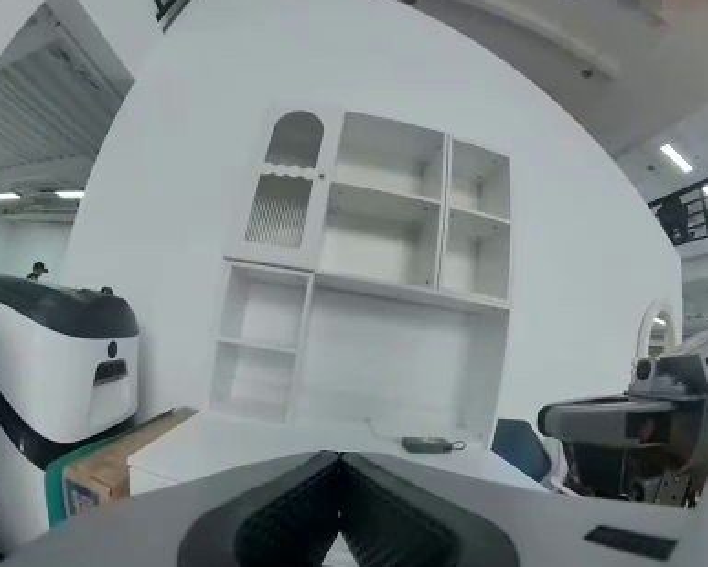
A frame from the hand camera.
For this photo, is the desk seen at <304, 441> or the spot at <511, 231> closer to the camera?
desk seen at <304, 441>
Let me know the depth of the spot at <242, 85>. Use centimetres. Leave out the unit.
125.9
Out of the spot at <167, 247> and the spot at <471, 189>, which is closer in?
spot at <167, 247>
Measure the spot at <432, 150> to the spot at <242, 85>, straight line. Use centimetres. Leave out the unit.
105.5
Quick one: depth of the spot at <461, 269> (centimetres)? Leave out the unit.
119.5
Compute the depth of the spot at <432, 150> in camera coordinates. Use centimetres. Leave out the unit.
114.1
